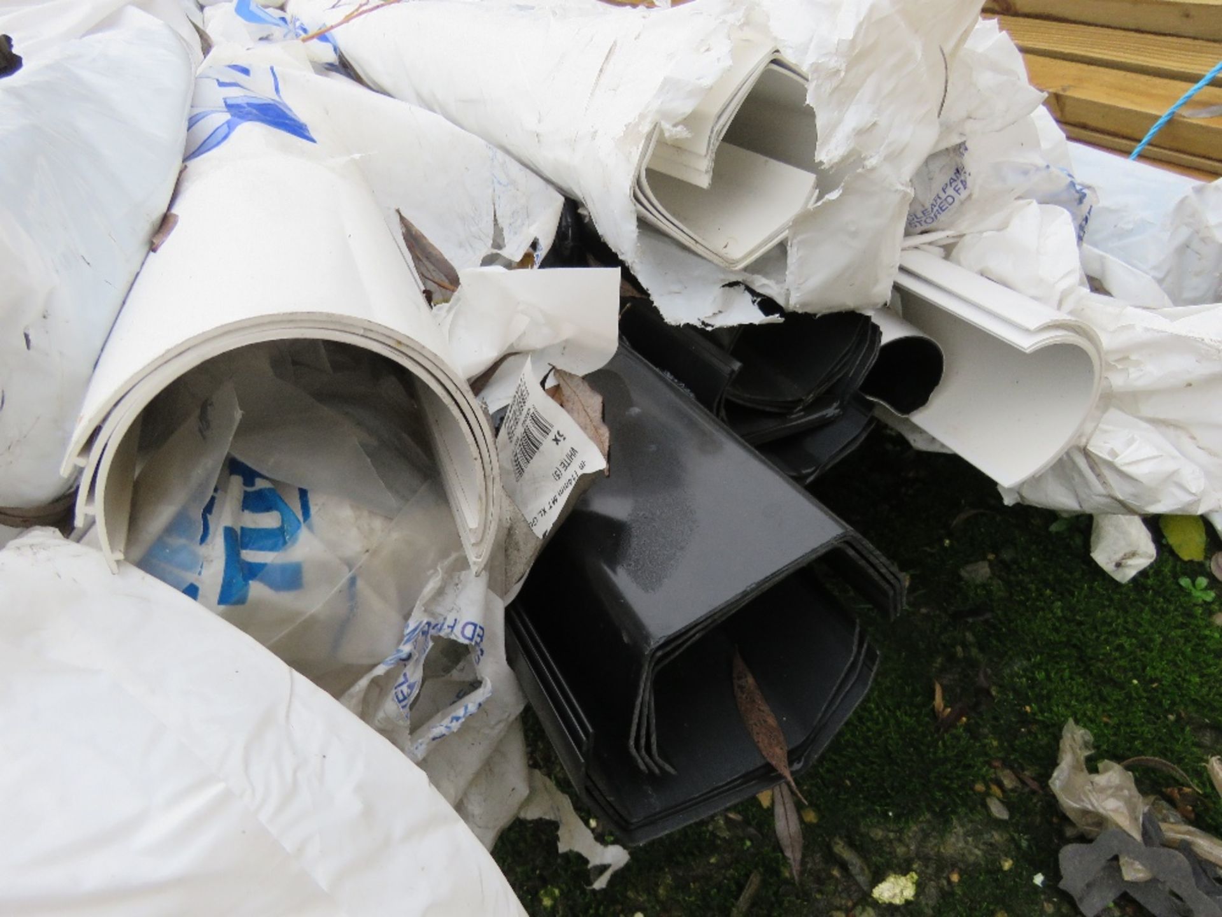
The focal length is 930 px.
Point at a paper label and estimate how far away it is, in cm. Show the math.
Position in the image: (541, 453)
Edge pixels: (528, 360), (547, 532)
Span in pixels = √((547 - 528)² + (532 - 360)²) = 173 px
Actual span ≈ 6.1 cm
Depth = focal length × actual span / span in pixels = 930 × 6.1 / 173 = 32.8 cm
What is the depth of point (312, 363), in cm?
35.3
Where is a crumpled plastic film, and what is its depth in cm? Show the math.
Position in the image: (1094, 789)
Edge pixels: (1061, 733), (1139, 840)
Span in pixels = √((1139 - 1061)² + (840 - 733)²) = 132 px
Actual span ≈ 5.7 cm
Depth = focal length × actual span / span in pixels = 930 × 5.7 / 132 = 40.2 cm
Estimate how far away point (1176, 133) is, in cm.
56.0
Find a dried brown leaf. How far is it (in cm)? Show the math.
Position in the image: (762, 721)
Edge pixels: (734, 648), (795, 817)
Span in pixels = √((795 - 734)² + (817 - 648)²) = 180 px
Actual span ≈ 6.6 cm
Depth = focal length × actual span / span in pixels = 930 × 6.6 / 180 = 34.1 cm
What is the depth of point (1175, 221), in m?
0.527
